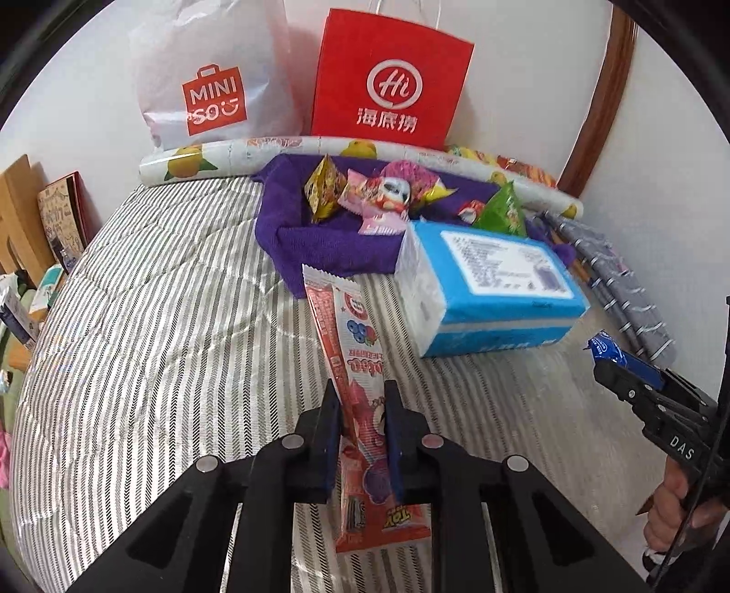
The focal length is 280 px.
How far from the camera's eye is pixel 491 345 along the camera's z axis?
7.71 inches

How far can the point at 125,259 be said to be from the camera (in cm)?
20.8

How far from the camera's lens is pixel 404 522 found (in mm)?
84

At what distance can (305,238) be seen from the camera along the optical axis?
0.659ft

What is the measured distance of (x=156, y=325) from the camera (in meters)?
0.17

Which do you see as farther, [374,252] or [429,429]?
[374,252]

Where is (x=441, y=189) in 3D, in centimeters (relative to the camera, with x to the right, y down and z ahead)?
(9.0, -14.0, 27.7)

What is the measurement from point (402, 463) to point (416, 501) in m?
0.01

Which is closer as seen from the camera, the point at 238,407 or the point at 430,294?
the point at 238,407

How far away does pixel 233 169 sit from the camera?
322mm

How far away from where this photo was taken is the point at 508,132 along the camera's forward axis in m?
0.48

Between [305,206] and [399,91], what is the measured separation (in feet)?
0.84

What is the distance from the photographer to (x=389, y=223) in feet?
0.77

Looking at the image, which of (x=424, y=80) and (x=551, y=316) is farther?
(x=424, y=80)

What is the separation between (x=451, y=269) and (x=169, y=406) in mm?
197

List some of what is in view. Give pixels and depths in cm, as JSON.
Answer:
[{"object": "grey-and-white striped quilt", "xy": [151, 347], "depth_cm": 16.0}, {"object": "blue-and-white tissue pack", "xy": [493, 292], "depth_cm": 16.3}, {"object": "lemon-printed roll", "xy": [201, 163], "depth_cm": 29.8}, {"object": "purple towel", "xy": [320, 242], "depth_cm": 20.3}]

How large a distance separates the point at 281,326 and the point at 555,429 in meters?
0.22

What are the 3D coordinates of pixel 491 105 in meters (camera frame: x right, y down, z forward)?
(0.286, -0.458, 0.428)
